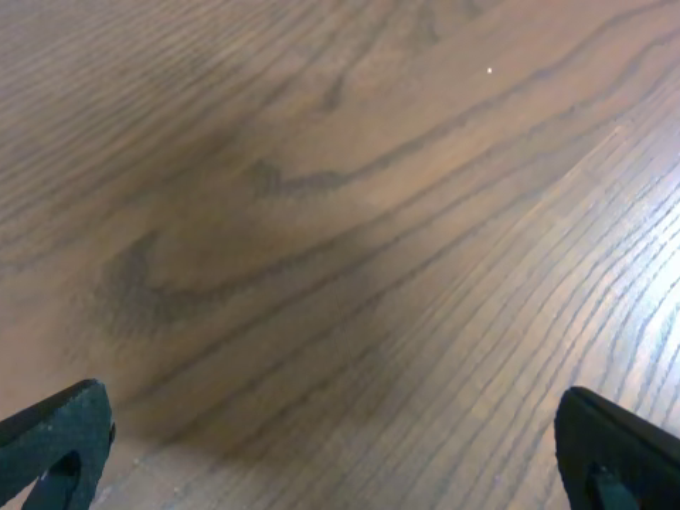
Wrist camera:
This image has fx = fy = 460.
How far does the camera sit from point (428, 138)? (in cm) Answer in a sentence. The estimated depth of point (428, 138) from the camera is 22.0 cm.
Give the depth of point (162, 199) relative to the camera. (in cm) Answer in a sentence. The distance from the camera to point (162, 199) comes out to 18.9 cm.
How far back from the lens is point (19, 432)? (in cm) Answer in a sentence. Point (19, 432) lies at roughly 6.9 cm from the camera.
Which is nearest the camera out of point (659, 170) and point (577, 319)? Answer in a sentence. Comparing point (659, 170) with point (577, 319), the nearer to the camera is point (577, 319).
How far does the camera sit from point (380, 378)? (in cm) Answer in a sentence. Point (380, 378) appears at a camera distance of 17.5 cm.
